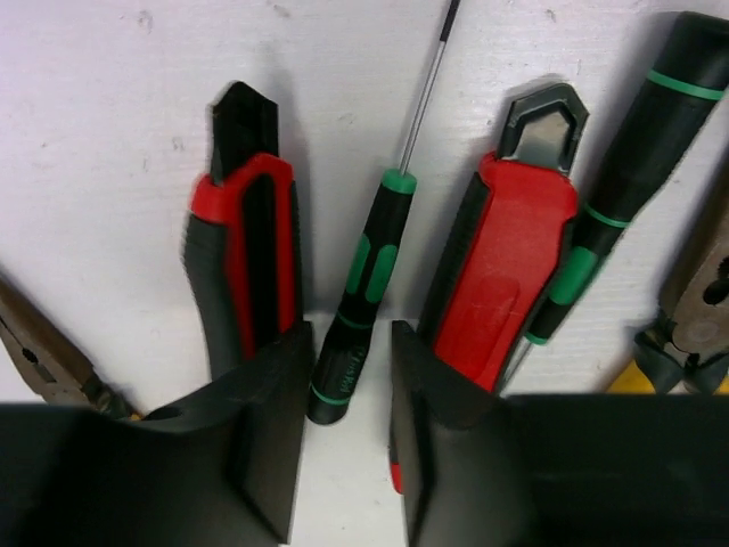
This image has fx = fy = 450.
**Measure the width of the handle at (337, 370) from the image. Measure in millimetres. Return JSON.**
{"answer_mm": 11}

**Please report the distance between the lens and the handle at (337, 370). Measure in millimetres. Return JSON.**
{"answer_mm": 150}

